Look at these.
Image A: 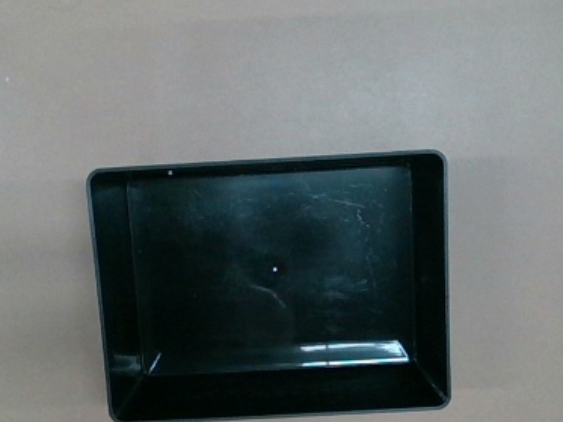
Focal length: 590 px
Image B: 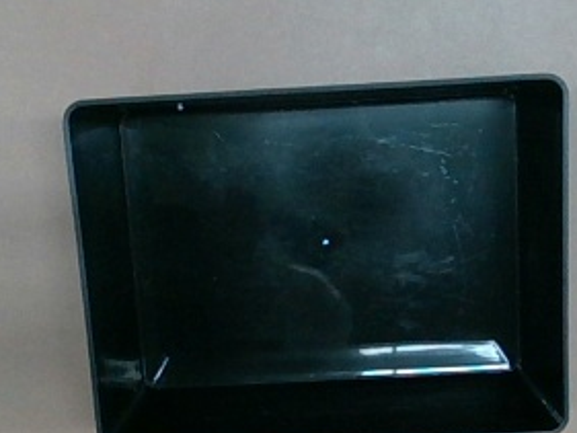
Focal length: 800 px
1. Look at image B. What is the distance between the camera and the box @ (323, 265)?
615 millimetres
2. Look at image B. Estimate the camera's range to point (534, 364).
578 millimetres
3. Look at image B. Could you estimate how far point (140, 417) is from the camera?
572 millimetres
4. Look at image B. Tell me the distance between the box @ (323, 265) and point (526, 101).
194 millimetres
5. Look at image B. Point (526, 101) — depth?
562 millimetres
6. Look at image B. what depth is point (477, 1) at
581 millimetres
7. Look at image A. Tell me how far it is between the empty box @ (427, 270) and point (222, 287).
214 millimetres
